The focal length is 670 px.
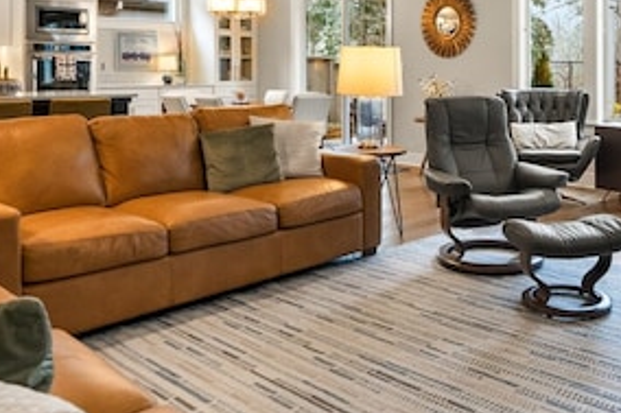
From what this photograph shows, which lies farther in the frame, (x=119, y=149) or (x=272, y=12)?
(x=272, y=12)

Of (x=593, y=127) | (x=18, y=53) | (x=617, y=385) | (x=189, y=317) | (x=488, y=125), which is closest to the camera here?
(x=617, y=385)

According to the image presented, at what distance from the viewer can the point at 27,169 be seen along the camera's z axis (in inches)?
139

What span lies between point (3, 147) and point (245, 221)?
3.79ft

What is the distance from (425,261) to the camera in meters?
4.03

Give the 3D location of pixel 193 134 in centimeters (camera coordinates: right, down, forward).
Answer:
(-64, -43, 404)

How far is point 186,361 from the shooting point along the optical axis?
2.94 m

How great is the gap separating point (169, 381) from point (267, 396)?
16.4 inches

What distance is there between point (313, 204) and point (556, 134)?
2549mm

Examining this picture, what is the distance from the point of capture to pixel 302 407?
2.49m

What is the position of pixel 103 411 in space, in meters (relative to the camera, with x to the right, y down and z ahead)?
(-0.42, 0.42, 1.63)

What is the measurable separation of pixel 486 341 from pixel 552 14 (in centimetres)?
435

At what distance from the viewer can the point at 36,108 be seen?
18.9 ft

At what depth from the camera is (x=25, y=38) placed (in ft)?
25.6

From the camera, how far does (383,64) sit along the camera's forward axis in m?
4.16

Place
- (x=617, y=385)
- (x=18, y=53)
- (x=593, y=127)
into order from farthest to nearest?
(x=18, y=53)
(x=593, y=127)
(x=617, y=385)

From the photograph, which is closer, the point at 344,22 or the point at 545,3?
the point at 545,3

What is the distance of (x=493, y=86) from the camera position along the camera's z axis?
6549 millimetres

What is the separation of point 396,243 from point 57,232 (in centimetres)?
208

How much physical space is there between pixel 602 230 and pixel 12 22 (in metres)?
6.95

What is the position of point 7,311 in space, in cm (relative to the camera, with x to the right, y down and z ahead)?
(-44, 15, 117)

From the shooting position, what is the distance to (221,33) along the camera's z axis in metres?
9.12

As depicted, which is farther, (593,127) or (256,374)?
(593,127)
